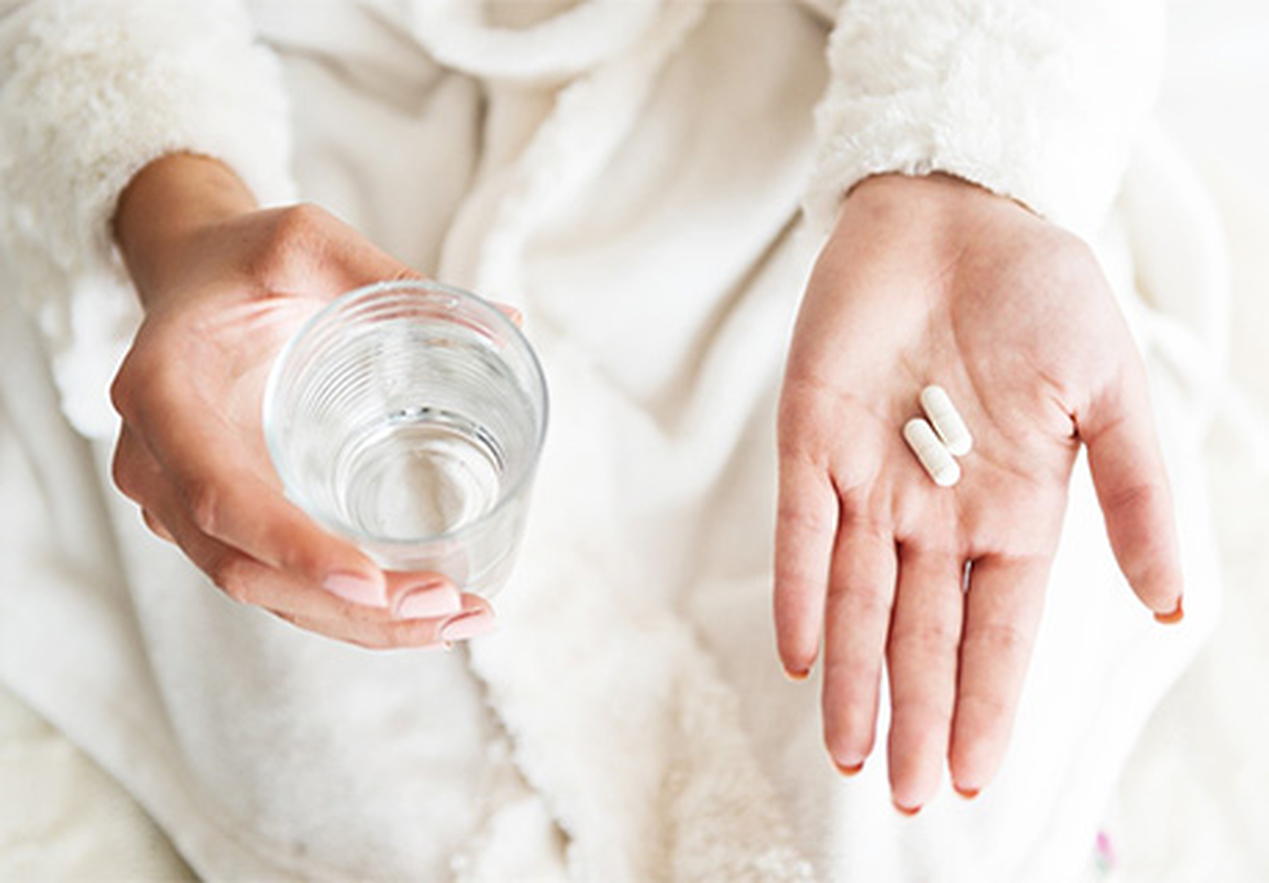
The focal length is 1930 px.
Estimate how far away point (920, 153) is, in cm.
60.0
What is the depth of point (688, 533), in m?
0.658
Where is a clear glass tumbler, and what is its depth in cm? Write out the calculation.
Pixel: (412, 429)
Edges: (340, 299), (497, 589)
Size in pixels = sqrt((497 - 340)**2 + (589 - 299)**2) = 330 px
Physical size ~ 8.7 cm
Distance = focal length * physical size / size in pixels = 1930 * 8.7 / 330 = 50.9 cm
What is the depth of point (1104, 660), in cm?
65.2
